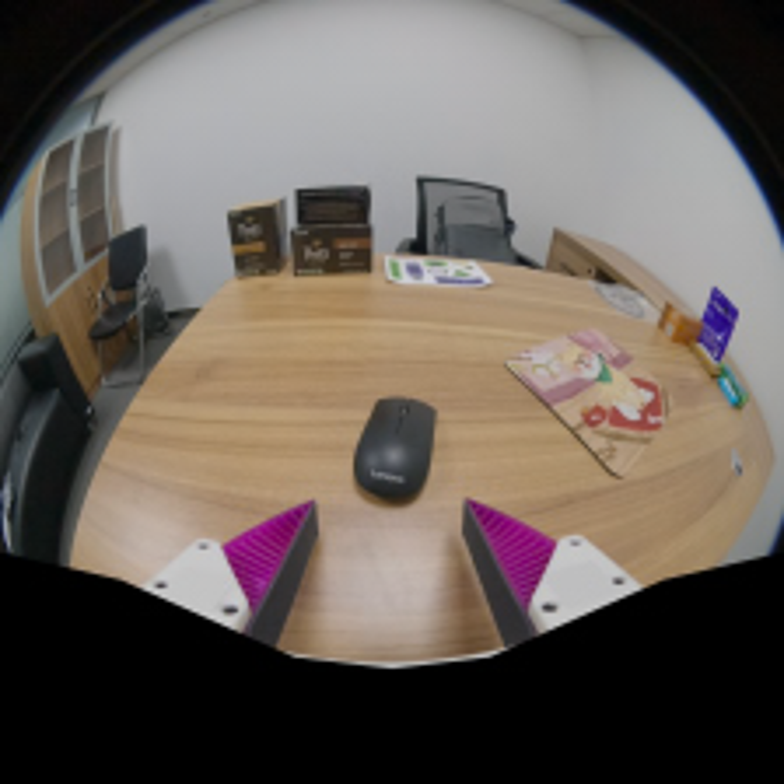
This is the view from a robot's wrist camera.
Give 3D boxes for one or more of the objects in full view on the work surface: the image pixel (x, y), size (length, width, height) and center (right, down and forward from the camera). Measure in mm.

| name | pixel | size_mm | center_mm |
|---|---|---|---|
| black computer mouse | [397, 439] | [92, 57, 32] | [5, 45, 248] |

